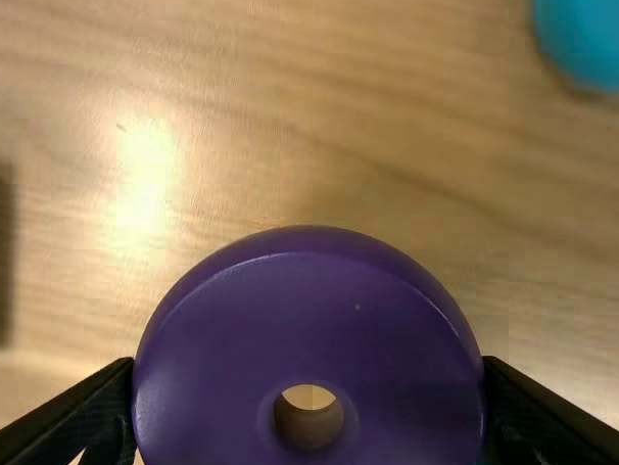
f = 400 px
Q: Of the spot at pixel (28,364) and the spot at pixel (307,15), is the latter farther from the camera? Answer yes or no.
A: no
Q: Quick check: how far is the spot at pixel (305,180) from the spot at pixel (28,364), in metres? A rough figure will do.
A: 0.15
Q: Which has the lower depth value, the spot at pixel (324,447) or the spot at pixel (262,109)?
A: spot at pixel (324,447)
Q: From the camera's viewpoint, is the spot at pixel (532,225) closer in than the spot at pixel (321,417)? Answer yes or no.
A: no
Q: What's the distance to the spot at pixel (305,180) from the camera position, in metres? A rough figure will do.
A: 0.14
